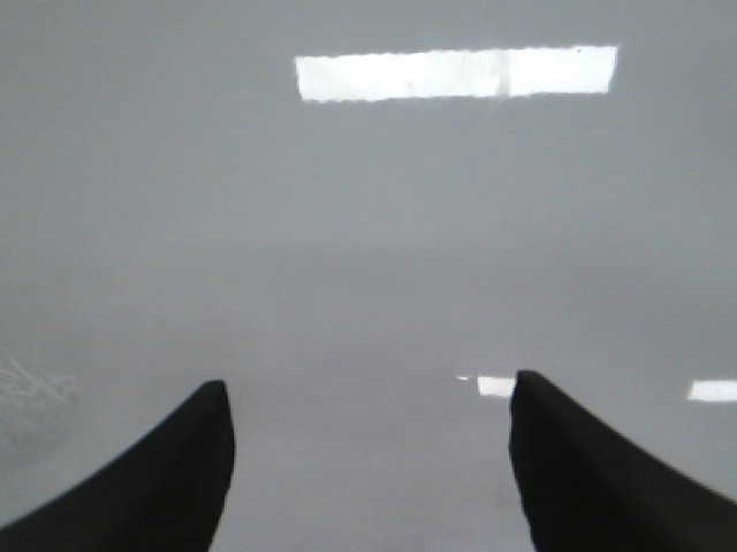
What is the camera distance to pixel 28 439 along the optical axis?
1.008 ft

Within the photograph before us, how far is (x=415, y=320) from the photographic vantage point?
303 mm

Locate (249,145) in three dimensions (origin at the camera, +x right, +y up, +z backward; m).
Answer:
(-0.069, 0.066, -0.315)

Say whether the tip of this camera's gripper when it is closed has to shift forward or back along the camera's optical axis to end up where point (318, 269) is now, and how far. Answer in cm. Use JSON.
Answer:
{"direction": "forward", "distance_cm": 19.0}

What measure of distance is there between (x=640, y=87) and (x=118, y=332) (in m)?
0.313

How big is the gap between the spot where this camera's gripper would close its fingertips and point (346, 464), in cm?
19.6

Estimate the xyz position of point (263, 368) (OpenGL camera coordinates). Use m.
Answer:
(-0.059, -0.056, -0.304)

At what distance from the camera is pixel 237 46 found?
0.319 m

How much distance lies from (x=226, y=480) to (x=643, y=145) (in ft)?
0.924

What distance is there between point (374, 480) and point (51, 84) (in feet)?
0.931

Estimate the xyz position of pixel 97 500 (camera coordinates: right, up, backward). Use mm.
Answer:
(-35, -30, -73)

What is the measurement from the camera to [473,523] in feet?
0.963

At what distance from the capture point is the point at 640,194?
0.303m

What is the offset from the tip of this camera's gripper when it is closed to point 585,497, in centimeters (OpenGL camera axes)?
(3.0, -0.2, 3.5)

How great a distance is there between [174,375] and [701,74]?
32.7cm

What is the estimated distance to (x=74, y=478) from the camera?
30.4 cm

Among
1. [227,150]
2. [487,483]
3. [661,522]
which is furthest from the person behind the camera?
[227,150]

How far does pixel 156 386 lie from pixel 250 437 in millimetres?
58

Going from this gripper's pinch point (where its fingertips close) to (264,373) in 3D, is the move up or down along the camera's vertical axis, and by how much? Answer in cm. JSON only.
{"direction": "down", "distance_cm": 2.7}

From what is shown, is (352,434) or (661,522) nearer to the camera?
(661,522)

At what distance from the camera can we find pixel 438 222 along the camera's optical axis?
30.7cm

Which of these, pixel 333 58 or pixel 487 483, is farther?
pixel 333 58

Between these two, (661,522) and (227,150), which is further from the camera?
(227,150)

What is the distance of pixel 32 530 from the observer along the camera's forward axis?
6.6 cm

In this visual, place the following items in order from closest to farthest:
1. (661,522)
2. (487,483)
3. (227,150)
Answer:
1. (661,522)
2. (487,483)
3. (227,150)

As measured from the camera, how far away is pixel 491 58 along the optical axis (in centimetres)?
31.2
